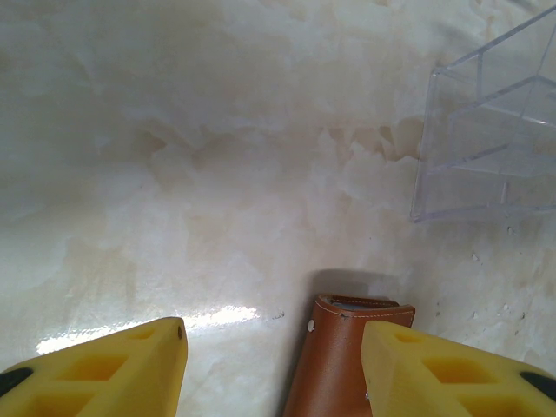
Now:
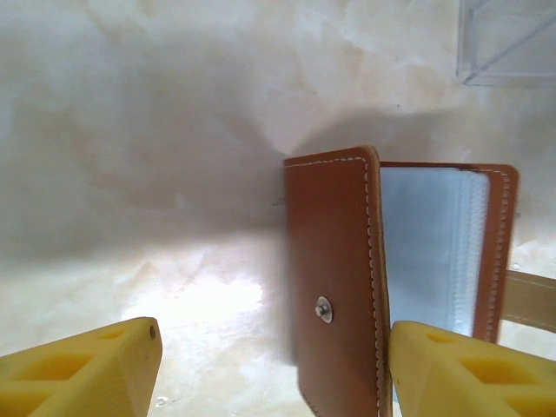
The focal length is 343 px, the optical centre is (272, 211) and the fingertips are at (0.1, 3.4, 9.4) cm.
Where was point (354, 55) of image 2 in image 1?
[345, 201]
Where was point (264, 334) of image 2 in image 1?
out of view
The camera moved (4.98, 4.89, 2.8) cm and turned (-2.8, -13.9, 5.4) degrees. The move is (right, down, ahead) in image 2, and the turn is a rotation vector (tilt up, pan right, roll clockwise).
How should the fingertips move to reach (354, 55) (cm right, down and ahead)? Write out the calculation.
Match in image 1: (345, 201)
Lens distortion: small
Without the rotation = (345, 201) rotated by (2.8, 13.9, -5.4) degrees = (437, 171)
Disparity in y = 171 - 55 = 116 px
Pixels from centre = 171 - 211 = -40 px
Depth = (focal length · move down - pixels from centre · move ahead) / disparity = (343 · 4.89 - (-40) · 2.8) / 116 = (1677.27 - (-112)) / 116 = 1789.27 / 116 = 15.4 cm
Right of the camera = (x - centre x) · depth / focal length = (354 - 272) · 15.4 / 343 = 3.7 cm
Down from the camera = (y - centre y) · depth / focal length = (55 - 211) · 15.4 / 343 = -7.0 cm
From the fingertips = (right, down, depth) - fingertips = (3.7, -7.0, 15.4) - (0.1, 3.4, 9.4) = (3.6, -10.4, 6.0) cm
Between the fingers? no
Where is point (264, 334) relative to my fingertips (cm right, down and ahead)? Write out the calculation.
Match in image 1: out of view, so can't triangulate
Estimated depth ≈ 16.3 cm
Right of the camera = (x - centre x) · depth / focal length = (264 - 272) · 16.3 / 343 = -0.4 cm
Down from the camera = (y - centre y) · depth / focal length = (334 - 211) · 16.3 / 343 = 5.8 cm
From the fingertips = (right, down, depth) - fingertips = (-0.4, 5.8, 16.3) - (0.1, 3.4, 9.4) = (-0.5, 2.4, 6.9) cm
Between the fingers? no
